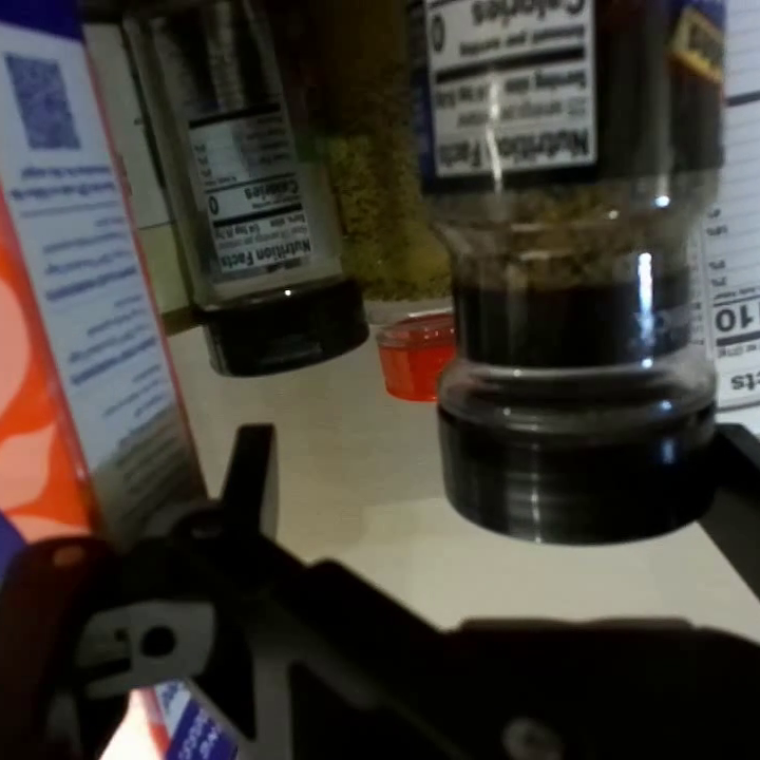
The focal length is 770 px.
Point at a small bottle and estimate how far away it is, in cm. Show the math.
Location: (273, 291)
Edges: (170, 198), (310, 158)
Apparent span = √((310 - 170)² + (198 - 158)²) = 146 px
True span ≈ 4.4 cm
Depth = focal length × true span / apparent span = 770 × 4.4 / 146 = 23.2 cm
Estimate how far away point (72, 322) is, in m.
0.118
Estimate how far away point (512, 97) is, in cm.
11.9
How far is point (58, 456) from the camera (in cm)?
11.5
